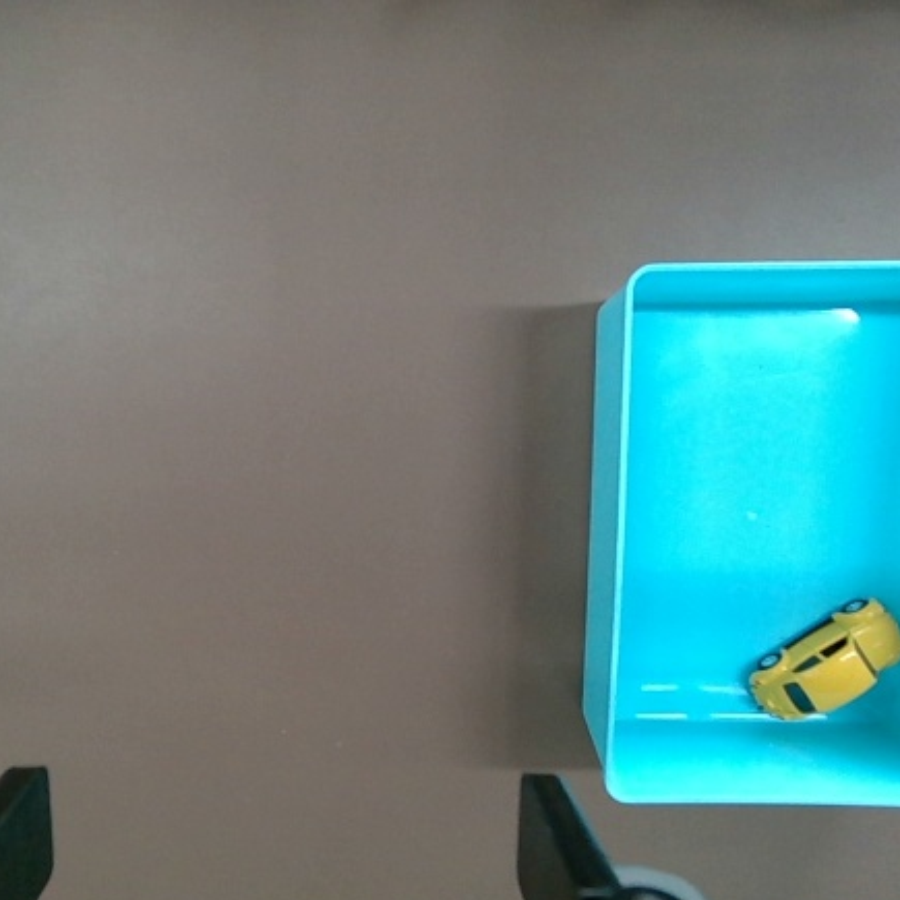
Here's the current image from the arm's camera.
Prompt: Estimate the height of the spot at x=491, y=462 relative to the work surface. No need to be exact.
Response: 0.00 meters

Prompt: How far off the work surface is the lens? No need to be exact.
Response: 0.57 meters

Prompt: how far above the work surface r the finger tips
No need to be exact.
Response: 0.41 meters

